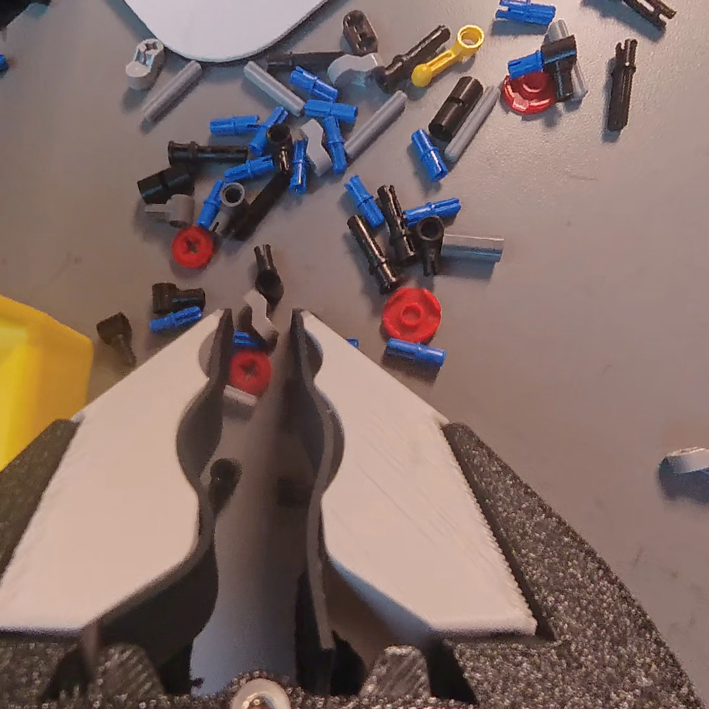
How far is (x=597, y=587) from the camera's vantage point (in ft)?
0.240

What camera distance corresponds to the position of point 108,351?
0.154 metres

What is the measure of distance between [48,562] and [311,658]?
0.321ft

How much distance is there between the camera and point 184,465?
0.085 metres

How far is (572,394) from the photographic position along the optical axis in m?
0.152

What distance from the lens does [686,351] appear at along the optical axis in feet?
0.505

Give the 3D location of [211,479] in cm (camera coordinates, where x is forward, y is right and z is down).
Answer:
(14.3, -4.1, 3.5)

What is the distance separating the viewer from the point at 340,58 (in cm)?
16.1

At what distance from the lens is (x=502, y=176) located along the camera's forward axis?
0.162 meters

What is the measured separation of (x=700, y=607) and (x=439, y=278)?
0.341 ft

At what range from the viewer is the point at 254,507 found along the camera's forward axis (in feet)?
0.482

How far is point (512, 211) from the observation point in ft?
0.527

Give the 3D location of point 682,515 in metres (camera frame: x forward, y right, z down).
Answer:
(0.147, 0.080, 0.041)

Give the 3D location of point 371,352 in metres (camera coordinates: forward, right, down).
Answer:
(0.155, 0.003, 0.000)
